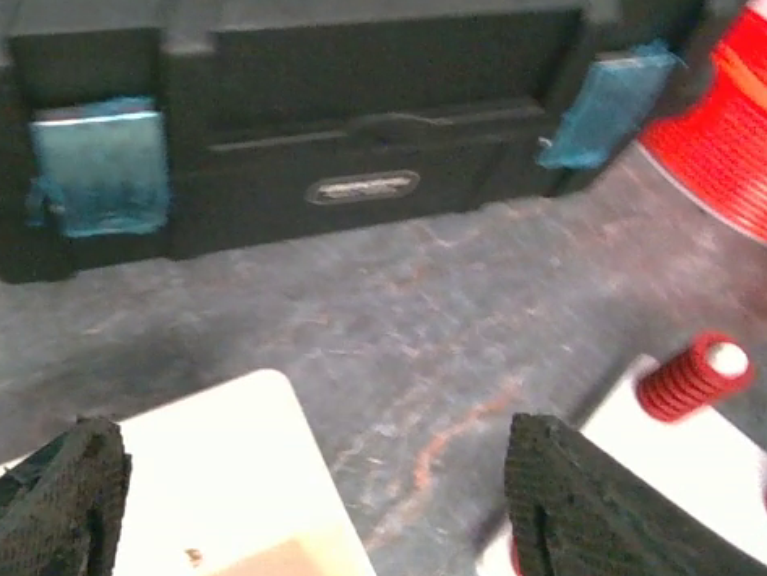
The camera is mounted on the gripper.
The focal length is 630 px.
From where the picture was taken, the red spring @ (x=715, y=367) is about 30.3 cm away.
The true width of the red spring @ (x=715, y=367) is 2.9 cm.
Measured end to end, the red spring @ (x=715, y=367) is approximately 6.1 cm.
